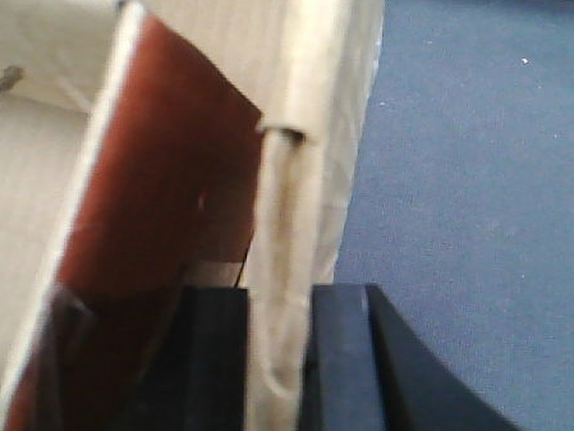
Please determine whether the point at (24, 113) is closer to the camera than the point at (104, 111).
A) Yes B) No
B) No

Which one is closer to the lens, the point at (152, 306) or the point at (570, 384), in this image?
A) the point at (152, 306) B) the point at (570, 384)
A) the point at (152, 306)

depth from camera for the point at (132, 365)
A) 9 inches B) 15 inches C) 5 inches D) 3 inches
C) 5 inches

